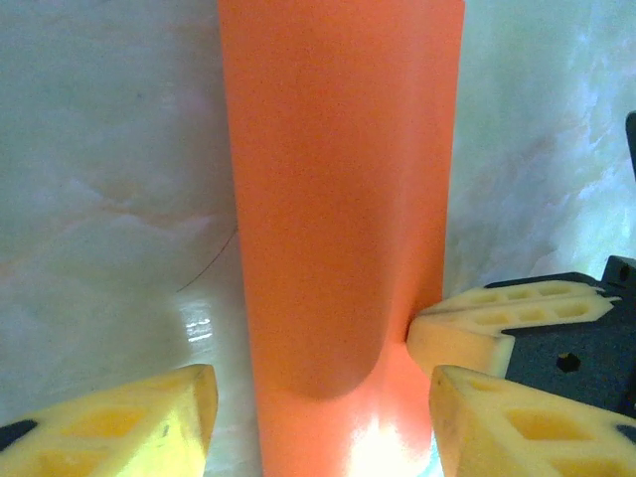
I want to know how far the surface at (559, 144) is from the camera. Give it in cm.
17.2 centimetres
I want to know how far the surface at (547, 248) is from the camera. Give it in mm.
193 millimetres
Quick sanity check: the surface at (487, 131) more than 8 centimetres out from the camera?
Yep
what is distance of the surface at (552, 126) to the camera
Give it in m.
0.164 metres
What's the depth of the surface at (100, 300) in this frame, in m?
0.086 metres
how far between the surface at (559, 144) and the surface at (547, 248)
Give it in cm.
5.2 centimetres
